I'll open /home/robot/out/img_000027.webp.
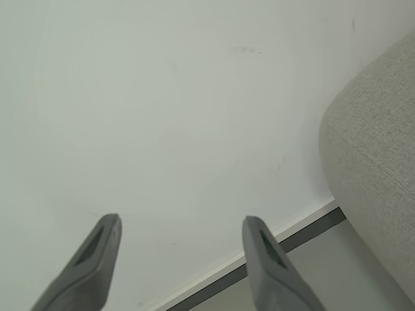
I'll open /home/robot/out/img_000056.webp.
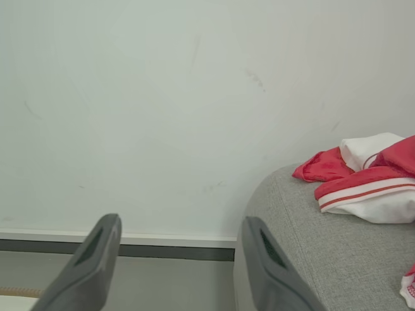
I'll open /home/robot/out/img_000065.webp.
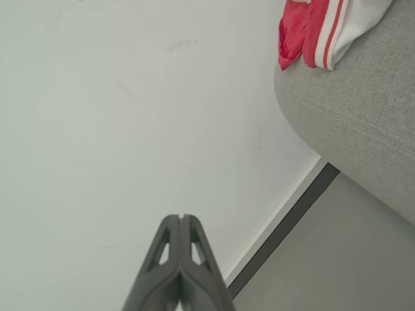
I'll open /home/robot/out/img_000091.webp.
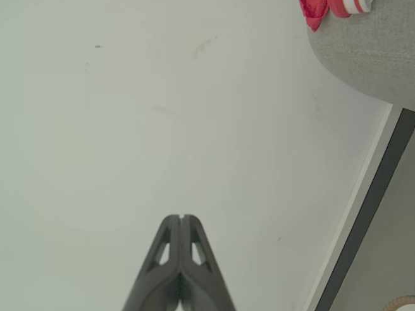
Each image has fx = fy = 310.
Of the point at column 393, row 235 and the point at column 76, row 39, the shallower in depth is the point at column 76, row 39.
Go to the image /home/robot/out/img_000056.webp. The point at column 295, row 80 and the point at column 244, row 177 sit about 0.206 m from each other.
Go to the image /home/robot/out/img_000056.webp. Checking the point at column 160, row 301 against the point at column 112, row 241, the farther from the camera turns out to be the point at column 160, row 301.
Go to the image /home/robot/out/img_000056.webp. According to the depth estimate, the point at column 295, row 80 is 0.572 m from the camera.
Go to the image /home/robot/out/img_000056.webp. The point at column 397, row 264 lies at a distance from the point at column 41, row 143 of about 0.625 m.
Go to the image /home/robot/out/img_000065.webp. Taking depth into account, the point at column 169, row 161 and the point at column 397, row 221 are 0.421 m apart.
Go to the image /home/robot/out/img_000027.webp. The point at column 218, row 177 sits 0.624 m from the camera.
